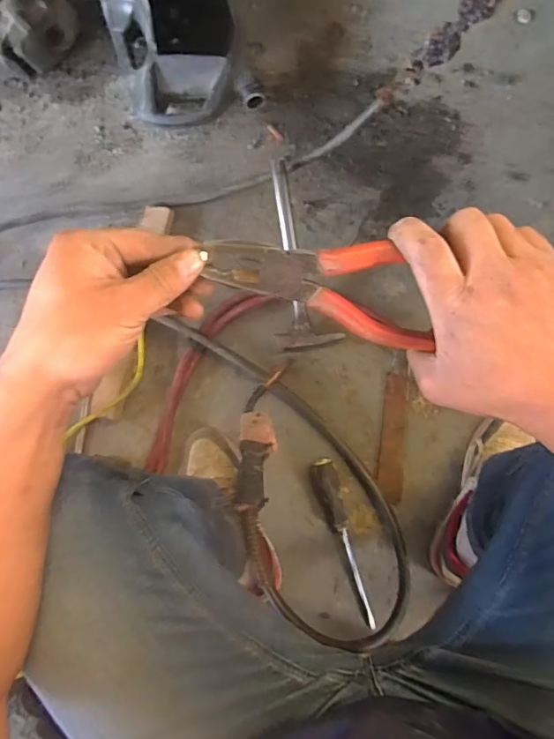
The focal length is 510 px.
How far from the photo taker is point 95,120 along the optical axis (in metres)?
0.958

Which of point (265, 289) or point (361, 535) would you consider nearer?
point (265, 289)

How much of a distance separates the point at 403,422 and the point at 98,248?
0.623 metres

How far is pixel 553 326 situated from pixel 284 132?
75.9 centimetres

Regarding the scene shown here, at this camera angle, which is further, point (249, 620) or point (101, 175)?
point (101, 175)

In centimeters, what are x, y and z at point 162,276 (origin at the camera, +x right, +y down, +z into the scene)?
(-6.8, -5.5, 30.2)

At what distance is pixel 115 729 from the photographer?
0.361 meters

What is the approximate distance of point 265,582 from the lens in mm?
657

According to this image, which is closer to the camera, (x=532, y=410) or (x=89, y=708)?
(x=532, y=410)

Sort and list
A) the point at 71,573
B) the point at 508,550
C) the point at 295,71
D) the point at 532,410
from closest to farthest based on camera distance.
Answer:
the point at 532,410
the point at 71,573
the point at 508,550
the point at 295,71

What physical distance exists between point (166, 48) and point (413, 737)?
3.638ft

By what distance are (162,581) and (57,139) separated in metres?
0.892

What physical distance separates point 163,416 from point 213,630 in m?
0.488

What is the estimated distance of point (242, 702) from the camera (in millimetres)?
396

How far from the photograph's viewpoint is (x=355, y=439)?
82.1 centimetres

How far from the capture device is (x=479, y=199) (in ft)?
2.829

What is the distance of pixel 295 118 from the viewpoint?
92.0 cm

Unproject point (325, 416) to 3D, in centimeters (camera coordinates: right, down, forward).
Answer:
(7.8, 7.7, 83.3)

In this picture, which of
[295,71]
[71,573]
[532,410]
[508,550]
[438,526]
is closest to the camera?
[532,410]

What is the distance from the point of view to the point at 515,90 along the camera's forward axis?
88.3 centimetres

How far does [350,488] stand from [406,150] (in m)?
0.583

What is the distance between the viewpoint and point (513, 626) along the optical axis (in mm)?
394

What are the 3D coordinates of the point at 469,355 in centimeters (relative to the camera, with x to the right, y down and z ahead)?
(11.3, -0.8, 30.0)
